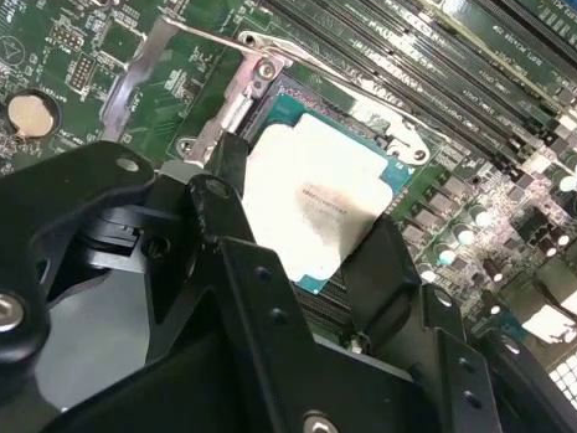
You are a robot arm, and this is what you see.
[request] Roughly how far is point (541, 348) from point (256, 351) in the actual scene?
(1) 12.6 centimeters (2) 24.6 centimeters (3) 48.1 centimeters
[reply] (2) 24.6 centimeters
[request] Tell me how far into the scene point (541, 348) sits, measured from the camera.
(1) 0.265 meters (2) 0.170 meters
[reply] (1) 0.265 meters
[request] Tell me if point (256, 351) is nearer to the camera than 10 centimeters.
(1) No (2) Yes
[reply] (2) Yes
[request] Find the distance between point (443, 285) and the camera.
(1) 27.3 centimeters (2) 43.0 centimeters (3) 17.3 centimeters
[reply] (1) 27.3 centimeters
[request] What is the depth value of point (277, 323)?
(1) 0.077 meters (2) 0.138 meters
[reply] (1) 0.077 meters
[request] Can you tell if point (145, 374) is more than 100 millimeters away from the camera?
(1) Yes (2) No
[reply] (2) No
